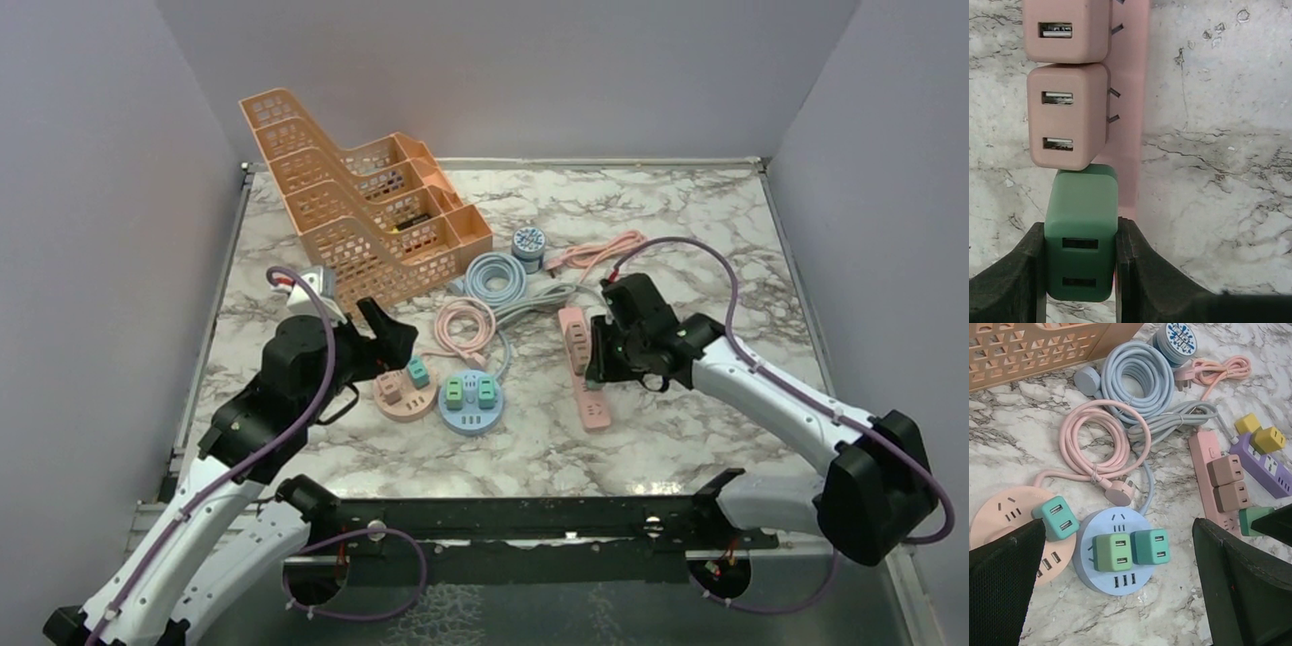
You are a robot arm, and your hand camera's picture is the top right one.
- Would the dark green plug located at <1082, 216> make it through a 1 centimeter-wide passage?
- No
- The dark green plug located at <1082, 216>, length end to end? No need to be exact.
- Approximately 5 centimeters
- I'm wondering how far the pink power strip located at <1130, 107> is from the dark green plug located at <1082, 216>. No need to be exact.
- Approximately 8 centimeters
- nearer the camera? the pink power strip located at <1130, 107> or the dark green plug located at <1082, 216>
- The dark green plug
